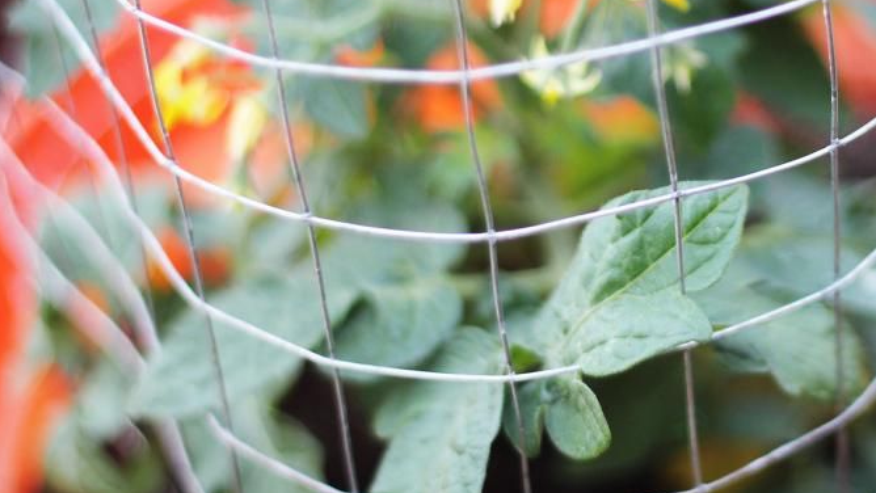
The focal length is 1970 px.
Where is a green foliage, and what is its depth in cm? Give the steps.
Location: (639, 282)
Endpoints: (547, 363), (744, 188)
Apparent size = √((744 − 547)² + (363 − 188)²) = 264 px
Actual size ≈ 6.8 cm
Depth = focal length × actual size ÷ apparent size = 1970 × 6.8 ÷ 264 = 50.7 cm
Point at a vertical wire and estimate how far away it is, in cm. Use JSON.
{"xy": [470, 105], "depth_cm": 50.0}
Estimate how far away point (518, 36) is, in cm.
67.7
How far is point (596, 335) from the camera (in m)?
0.499
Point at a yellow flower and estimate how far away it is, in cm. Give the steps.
Location: (188, 88)
Endpoints: (176, 46), (199, 125)
Apparent size = √((199 − 176)² + (125 − 46)²) = 82 px
Actual size ≈ 2.5 cm
Depth = focal length × actual size ÷ apparent size = 1970 × 2.5 ÷ 82 = 60.1 cm
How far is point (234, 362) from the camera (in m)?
0.559
